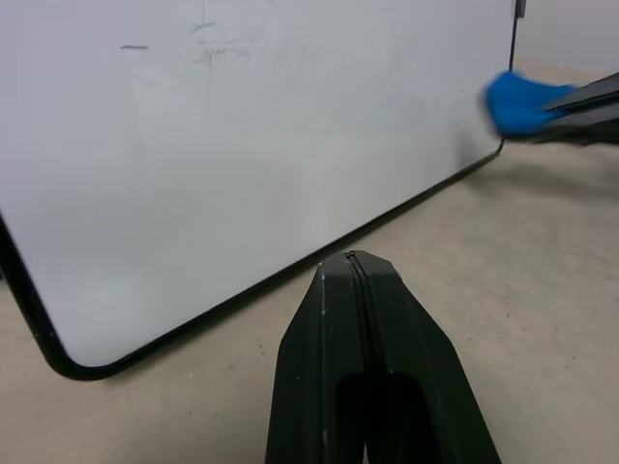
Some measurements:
1. Need the closer of the short dash seen at (138, 47) and point (467, 203) to the camera.
The short dash seen at (138, 47).
2. Report the point-to-point distance between the short dash seen at (138, 47) and point (70, 184). Use cm.
4.4 cm.
3. Is point (70, 184) nearer to the camera than point (463, 377), or the other way round?
Point (463, 377).
4. Of the two, point (553, 289) and point (257, 175), which is closest to the camera?
Point (257, 175).
5. Point (230, 173) — depth in cm?
13.8 cm.
6. Point (253, 23): more than 7 cm from the lens or not?
Yes.
